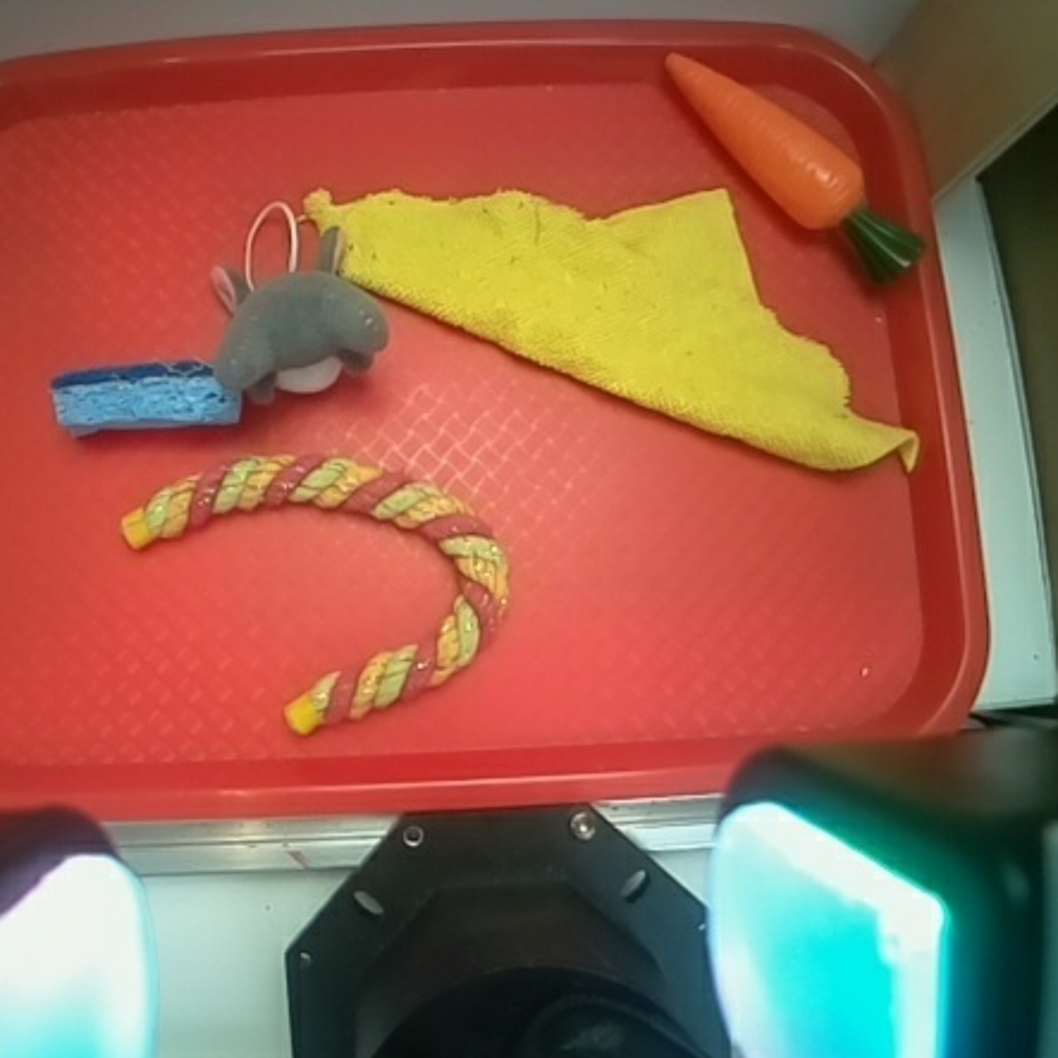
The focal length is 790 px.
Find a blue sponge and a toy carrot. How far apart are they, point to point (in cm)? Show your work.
Blue sponge: pixel (144, 397), depth: about 27.4 cm
Toy carrot: pixel (784, 149), depth: about 29.0 cm
Difference across the image: about 25.7 cm
Depth difference = 29.0 - 27.4 = 1.6 cm
Distance = sqrt(difference across the image^2 + depth difference^2) = sqrt(25.7^2 + 1.6^2) = 25.7 cm
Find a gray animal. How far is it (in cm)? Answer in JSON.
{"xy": [299, 330], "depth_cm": 25.4}
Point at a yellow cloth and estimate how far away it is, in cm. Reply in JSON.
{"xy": [629, 309], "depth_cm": 28.6}
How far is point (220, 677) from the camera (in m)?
0.280
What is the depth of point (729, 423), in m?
0.283
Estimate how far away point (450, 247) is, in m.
0.292
